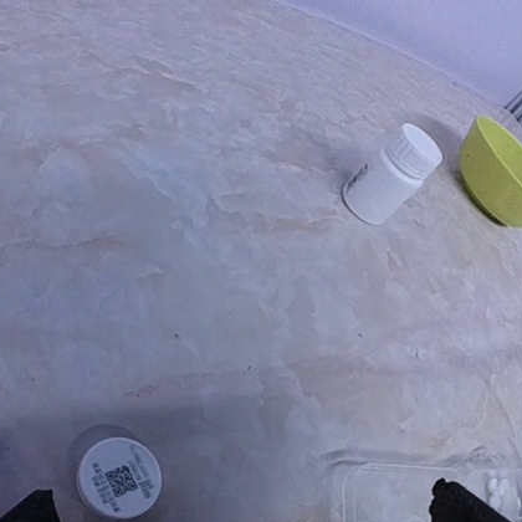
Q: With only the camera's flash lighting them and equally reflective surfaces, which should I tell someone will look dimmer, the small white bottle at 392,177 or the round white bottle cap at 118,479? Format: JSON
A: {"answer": "the small white bottle"}
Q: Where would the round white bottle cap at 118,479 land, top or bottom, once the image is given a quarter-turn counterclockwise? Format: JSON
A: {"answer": "bottom"}
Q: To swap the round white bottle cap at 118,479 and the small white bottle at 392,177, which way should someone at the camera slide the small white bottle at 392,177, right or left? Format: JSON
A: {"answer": "left"}
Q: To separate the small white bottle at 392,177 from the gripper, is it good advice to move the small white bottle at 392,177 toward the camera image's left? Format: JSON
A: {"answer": "no"}
